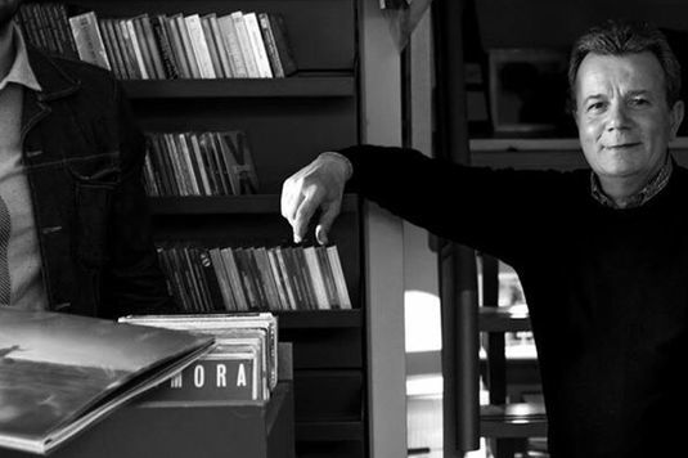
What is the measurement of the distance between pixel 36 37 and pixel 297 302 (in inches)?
26.5

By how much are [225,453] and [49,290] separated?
3.07 feet

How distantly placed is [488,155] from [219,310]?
2.57 metres

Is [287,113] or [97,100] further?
[287,113]

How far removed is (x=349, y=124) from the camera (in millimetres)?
2852

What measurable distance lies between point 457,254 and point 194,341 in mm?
1420

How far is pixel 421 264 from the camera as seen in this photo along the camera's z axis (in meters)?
5.53

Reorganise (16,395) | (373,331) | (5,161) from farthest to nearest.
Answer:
(373,331)
(5,161)
(16,395)

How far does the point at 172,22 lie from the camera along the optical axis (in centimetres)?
274

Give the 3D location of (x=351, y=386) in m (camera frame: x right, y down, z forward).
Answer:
(0.02, 0.31, 2.84)

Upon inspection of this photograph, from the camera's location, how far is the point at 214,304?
2.75m

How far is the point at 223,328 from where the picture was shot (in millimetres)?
1352

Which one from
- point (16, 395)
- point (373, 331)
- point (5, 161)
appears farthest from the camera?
point (373, 331)

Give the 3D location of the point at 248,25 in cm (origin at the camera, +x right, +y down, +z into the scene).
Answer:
(-18, -38, 275)

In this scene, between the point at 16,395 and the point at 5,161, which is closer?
the point at 16,395

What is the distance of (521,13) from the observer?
225 inches

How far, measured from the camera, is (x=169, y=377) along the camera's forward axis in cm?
121

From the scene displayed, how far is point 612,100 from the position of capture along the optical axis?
2.15 meters

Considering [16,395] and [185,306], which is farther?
[185,306]

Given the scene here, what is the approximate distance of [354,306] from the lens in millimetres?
2767

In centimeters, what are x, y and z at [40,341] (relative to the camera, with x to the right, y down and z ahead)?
(-25, 10, 124)

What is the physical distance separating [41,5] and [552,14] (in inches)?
132

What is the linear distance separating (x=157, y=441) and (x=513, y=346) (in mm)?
4433
